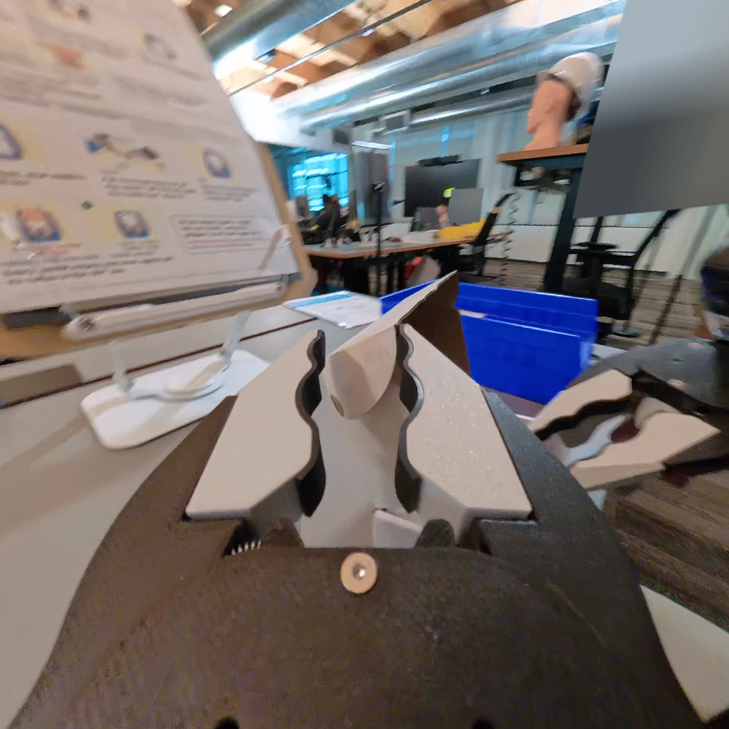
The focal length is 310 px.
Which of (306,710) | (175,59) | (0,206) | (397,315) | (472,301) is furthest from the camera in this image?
(472,301)

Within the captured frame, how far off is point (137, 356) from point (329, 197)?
12.097 feet

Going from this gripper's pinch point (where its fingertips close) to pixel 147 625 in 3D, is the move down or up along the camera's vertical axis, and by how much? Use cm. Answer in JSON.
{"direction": "down", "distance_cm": 5.2}

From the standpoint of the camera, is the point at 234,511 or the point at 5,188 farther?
the point at 5,188

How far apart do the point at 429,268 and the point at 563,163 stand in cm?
192.2

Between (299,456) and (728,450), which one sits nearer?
(299,456)

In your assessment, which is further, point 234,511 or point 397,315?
point 397,315

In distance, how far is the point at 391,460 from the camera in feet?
1.015

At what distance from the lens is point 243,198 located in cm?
37.5

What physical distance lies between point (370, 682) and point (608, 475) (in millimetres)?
221

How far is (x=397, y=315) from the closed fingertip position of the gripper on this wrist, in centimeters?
3.2

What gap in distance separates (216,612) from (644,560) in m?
1.377

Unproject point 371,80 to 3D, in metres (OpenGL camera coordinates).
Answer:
(0.114, 4.365, -4.704)

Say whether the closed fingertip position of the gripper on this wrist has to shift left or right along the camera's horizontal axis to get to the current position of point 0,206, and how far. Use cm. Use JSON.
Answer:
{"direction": "left", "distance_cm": 27.9}

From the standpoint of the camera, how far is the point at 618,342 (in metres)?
2.553

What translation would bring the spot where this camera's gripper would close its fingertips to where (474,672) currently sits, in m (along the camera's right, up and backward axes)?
(0.015, -0.055, 0.112)

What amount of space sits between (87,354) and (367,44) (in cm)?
626.9

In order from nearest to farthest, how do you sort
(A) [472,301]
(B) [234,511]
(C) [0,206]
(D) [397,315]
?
(B) [234,511] → (D) [397,315] → (C) [0,206] → (A) [472,301]

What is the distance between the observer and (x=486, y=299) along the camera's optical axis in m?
0.586

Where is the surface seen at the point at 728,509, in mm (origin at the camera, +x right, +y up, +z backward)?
(1310, -522, -1102)

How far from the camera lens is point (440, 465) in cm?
7.3

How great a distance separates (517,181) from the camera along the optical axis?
1.669 meters

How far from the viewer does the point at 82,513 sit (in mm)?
251

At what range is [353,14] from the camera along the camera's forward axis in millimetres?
3971

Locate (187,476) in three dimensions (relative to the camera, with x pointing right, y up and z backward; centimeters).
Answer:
(-4.0, -2.6, -7.0)

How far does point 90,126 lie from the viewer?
0.282 meters

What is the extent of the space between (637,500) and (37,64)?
1.739 m
